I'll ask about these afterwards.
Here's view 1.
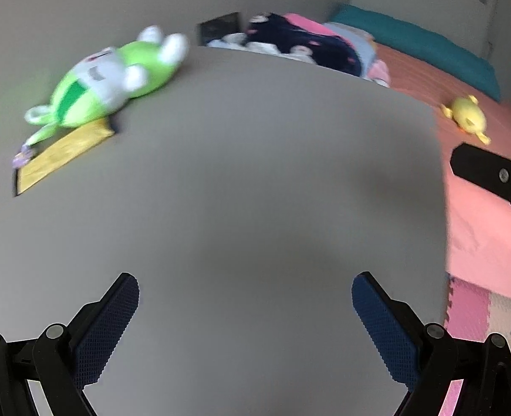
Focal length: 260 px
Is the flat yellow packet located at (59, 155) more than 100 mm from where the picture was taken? yes
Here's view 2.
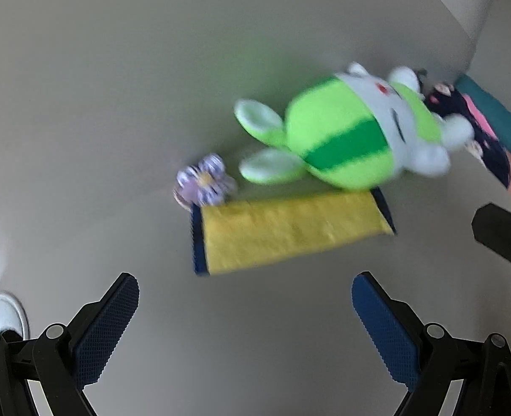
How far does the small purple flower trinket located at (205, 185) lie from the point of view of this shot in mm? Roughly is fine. 182 mm
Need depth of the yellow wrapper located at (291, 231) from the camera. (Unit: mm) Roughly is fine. 169 mm
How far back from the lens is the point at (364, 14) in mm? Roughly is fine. 198 mm
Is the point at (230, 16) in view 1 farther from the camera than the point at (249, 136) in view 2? yes
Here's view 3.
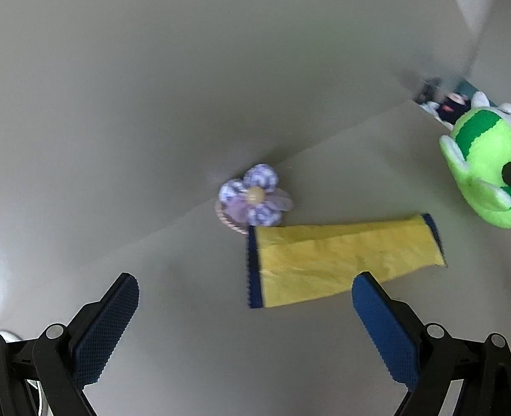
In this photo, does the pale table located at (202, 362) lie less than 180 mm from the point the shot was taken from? yes
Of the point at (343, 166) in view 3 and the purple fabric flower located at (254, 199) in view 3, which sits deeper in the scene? the point at (343, 166) in view 3
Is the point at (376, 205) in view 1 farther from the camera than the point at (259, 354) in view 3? yes
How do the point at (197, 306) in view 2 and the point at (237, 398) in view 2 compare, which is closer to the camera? the point at (237, 398) in view 2
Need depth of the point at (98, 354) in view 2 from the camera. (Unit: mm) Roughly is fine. 66 mm
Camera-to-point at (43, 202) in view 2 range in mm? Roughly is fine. 132 mm
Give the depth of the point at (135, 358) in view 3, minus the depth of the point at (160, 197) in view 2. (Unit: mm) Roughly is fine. -72 mm
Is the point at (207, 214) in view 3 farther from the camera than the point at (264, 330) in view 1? yes
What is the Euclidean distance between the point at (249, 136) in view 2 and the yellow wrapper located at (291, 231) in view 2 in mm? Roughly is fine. 96 mm
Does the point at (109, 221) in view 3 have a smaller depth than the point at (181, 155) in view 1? yes
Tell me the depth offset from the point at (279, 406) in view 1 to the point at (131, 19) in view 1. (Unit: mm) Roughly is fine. 190 mm
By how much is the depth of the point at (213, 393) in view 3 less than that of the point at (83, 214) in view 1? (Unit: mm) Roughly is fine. 87 mm
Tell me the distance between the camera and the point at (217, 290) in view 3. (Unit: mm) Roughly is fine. 141 mm
